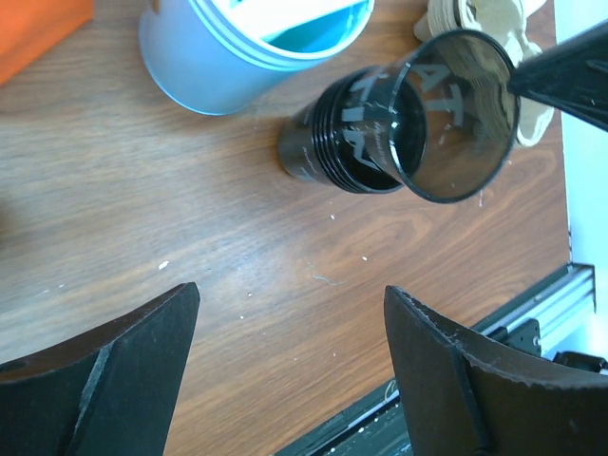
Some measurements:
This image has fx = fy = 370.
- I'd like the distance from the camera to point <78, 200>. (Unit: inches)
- 10.9 inches
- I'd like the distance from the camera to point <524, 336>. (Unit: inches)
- 23.1 inches
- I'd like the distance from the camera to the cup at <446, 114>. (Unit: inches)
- 9.5 inches
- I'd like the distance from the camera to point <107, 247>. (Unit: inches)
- 11.4 inches
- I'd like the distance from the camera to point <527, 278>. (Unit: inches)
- 23.4 inches
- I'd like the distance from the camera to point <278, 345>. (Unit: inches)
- 14.7 inches
